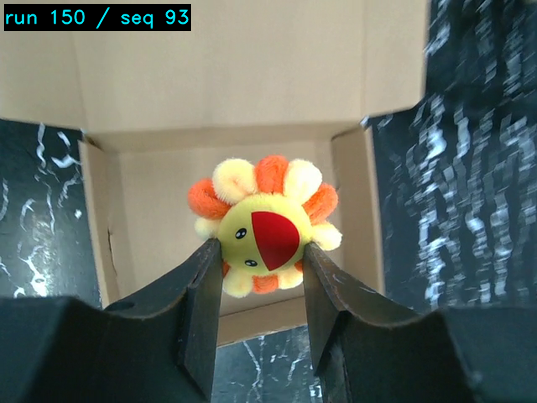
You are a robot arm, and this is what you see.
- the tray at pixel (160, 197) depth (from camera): 319 mm.
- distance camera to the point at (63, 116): 229 mm.
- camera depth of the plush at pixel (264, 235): 135 mm.
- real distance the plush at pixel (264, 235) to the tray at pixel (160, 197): 213 mm.
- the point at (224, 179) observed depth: 131 mm.
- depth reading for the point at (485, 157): 485 mm.
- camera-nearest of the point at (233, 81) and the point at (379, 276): The point at (233, 81).
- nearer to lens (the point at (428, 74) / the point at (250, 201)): The point at (250, 201).
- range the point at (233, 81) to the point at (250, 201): 174 mm.
